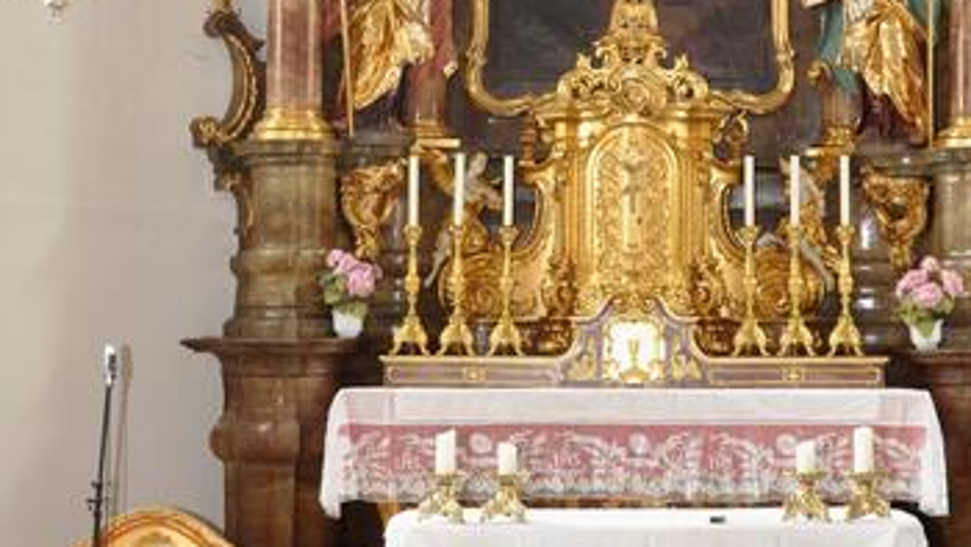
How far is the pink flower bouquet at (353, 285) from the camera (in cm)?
1250.8
